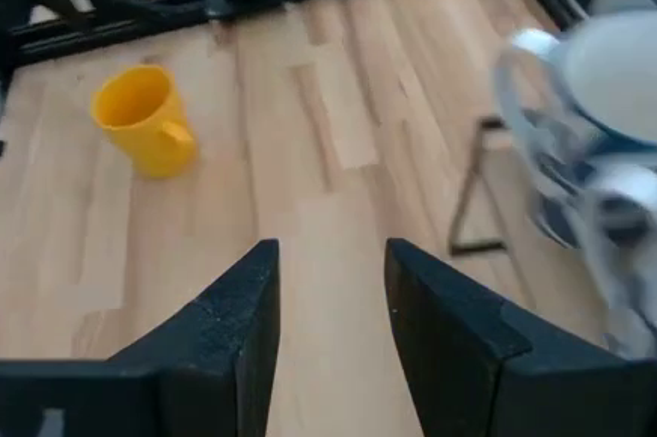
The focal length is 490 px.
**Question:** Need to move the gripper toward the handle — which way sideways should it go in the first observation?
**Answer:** Right

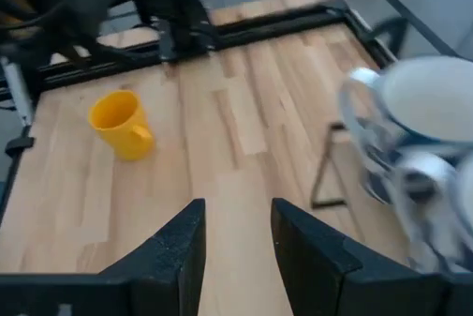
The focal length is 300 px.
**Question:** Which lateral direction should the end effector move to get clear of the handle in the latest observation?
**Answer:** Left

